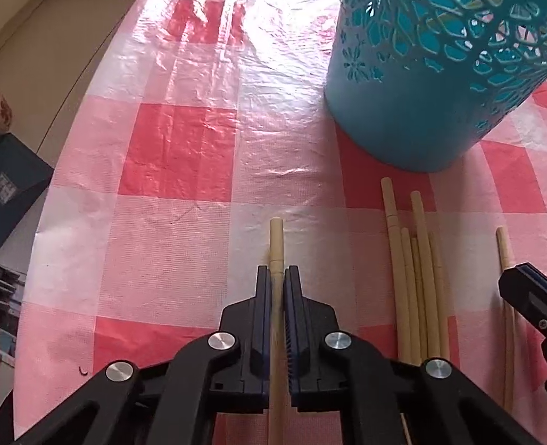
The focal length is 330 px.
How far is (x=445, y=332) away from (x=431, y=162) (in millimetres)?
90

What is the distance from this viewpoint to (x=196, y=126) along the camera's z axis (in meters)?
0.16

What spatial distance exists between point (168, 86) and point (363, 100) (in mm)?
109

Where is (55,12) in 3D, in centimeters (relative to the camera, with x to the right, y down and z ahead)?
(-81.1, -74.6, 81.6)

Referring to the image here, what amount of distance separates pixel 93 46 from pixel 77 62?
0.08 metres

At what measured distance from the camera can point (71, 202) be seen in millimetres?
134

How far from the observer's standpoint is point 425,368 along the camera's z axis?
0.222 feet

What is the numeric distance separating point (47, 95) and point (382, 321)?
0.93 meters

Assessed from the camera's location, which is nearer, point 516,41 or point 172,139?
point 516,41

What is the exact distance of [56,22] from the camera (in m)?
0.79

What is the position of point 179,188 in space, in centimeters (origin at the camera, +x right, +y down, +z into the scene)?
(-4.4, -1.6, 14.9)

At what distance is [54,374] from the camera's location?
0.10m

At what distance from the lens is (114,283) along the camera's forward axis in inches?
4.98

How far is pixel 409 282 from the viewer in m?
0.15

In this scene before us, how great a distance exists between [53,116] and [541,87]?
0.95 m

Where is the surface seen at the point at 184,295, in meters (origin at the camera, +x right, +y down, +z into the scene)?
(-0.037, 0.031, 0.131)

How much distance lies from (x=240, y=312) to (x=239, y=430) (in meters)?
0.06

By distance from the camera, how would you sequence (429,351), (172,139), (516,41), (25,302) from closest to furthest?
(516,41) < (25,302) < (429,351) < (172,139)

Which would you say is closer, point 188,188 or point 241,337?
point 241,337

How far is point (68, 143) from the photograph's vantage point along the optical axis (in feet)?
0.47

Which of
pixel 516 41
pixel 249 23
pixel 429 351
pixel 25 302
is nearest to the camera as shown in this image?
pixel 516 41

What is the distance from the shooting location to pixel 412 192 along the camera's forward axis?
0.16 metres

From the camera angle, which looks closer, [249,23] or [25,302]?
[25,302]
